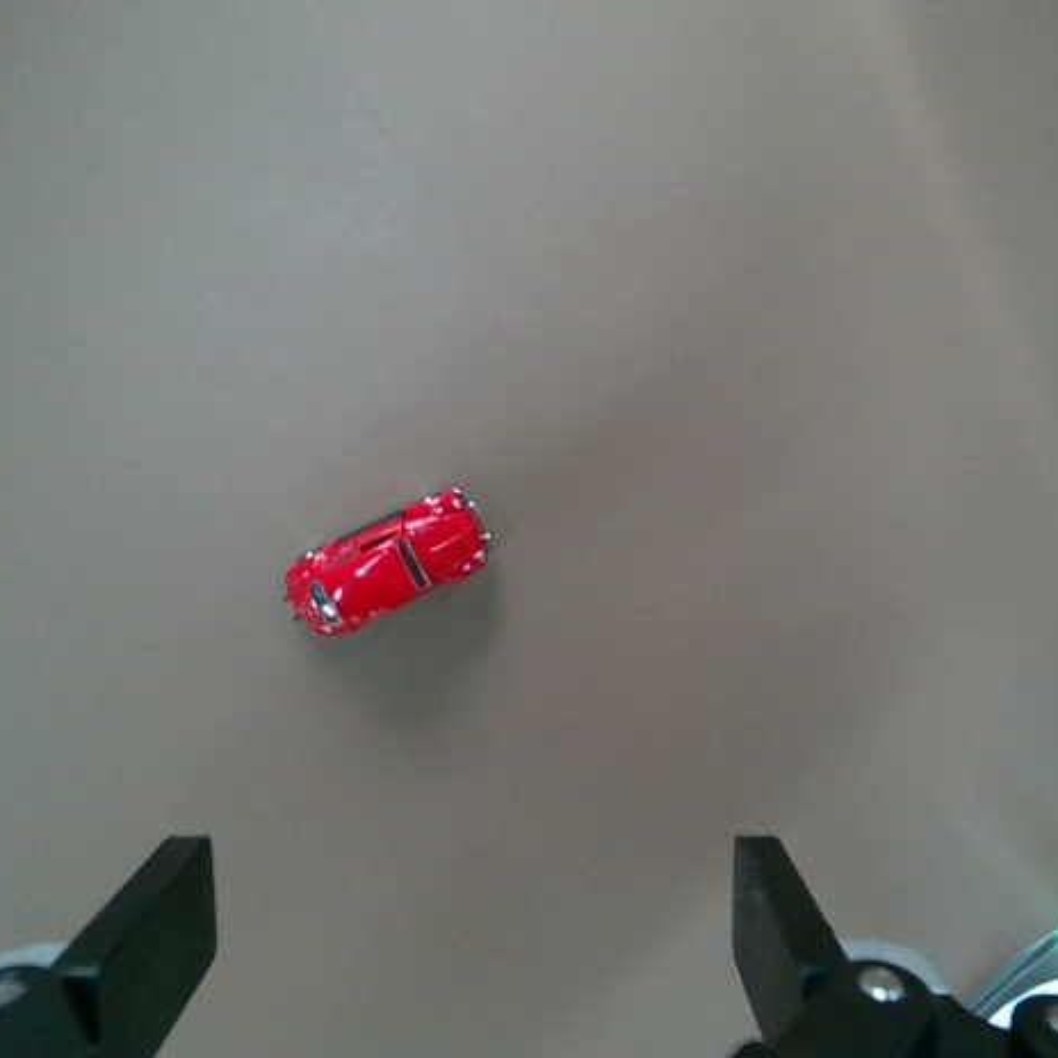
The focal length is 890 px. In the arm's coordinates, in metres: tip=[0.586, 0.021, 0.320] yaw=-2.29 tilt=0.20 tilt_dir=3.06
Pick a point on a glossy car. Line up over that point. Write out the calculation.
Glossy car: pixel (425, 546)
Where the gripper would land: (441, 493)
Offset right in the picture ~ -0.010 m
Offset up in the picture ~ -0.023 m
Picture right, in the arm's axes = (cos(yaw), sin(yaw)) = (cos(-2.29), sin(-2.29)) = (-0.659, -0.752)
Picture up, in the arm's axes = (-sin(yaw), cos(yaw)) = (0.752, -0.659)
Move = offset right * picture right + offset up * picture up = -0.010 * (-0.659, -0.752) + (-0.023) * (0.752, -0.659) = (-0.011, 0.023) m
New position = tip + move = (0.586, 0.021) + (-0.011, 0.023) = (0.575, 0.044) m
Distance to move = sqrt((-0.011)**2 + 0.023**2) = 0.025 m
Lined up before moving (within 0.02 m)? 0.025 >= 0.02, so no
